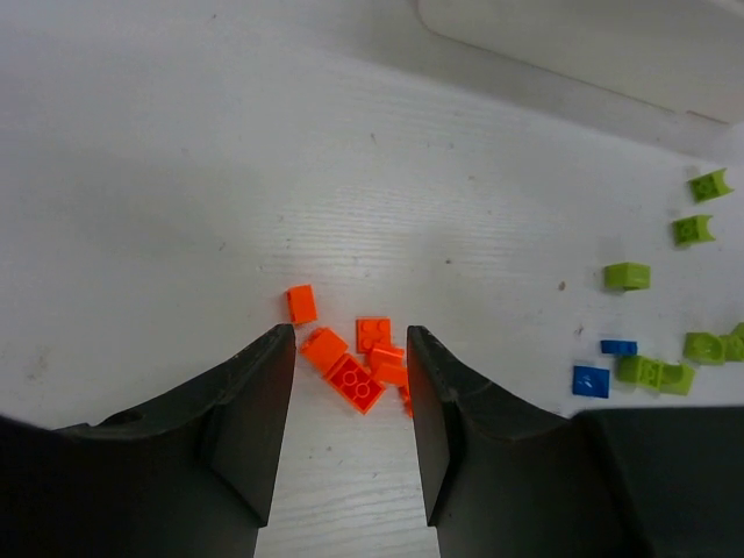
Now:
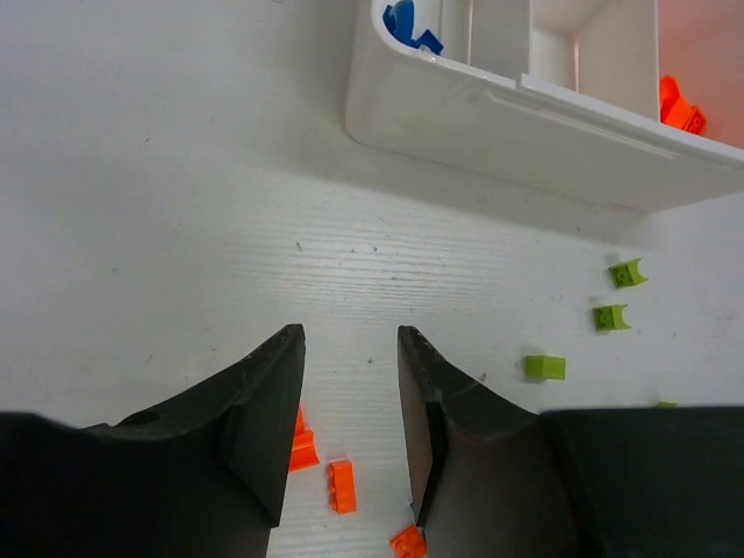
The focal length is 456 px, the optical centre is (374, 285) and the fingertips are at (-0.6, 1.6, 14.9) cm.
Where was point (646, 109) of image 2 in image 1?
out of view
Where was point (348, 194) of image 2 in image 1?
[420, 88]
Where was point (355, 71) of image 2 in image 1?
out of view
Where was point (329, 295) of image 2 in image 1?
[405, 191]
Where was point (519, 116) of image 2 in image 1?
out of view
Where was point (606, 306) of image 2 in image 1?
[688, 218]
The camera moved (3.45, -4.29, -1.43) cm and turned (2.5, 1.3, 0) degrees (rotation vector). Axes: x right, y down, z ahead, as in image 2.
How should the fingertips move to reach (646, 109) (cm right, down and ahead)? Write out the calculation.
In image 1: out of view, so can't triangulate
Depth by eye ≈ 25.9 cm
Right of the camera ≈ 15.7 cm
Down from the camera ≈ -10.1 cm
From the fingertips = (right, down, depth) - fingertips = (15.7, -10.1, 25.9) - (-0.6, 1.6, 14.9) = (16.3, -11.7, 11.0) cm
Between the fingers? no
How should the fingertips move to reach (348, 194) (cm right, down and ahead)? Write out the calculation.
In image 1: (420, 88)
Lens distortion: small
Without the rotation = (420, 88) rotated by (-2.5, -1.3, 0) degrees = (409, 112)
Shift in y = 112 - 194 = -82 px
Pixels from centre = 112 - 285 = -173 px
Depth = (focal length * move down - pixels from centre * move ahead) / shift = (456 * (-4.29) - (-173) * (-1.43)) / (-82) = (-1956.24 - 247.39) / (-82) = -2203.63 / (-82) = 26.9 cm
Right of the camera = (x - centre x) * depth / focal length = (348 - 374) * 26.9 / 456 = -1.5 cm
Down from the camera = (y - centre y) * depth / focal length = (194 - 285) * 26.9 / 456 = -5.4 cm
From the fingertips = (right, down, depth) - fingertips = (-1.5, -5.4, 26.9) - (-0.6, 1.6, 14.9) = (-0.9, -7.0, 12.0) cm
Between the fingers? no
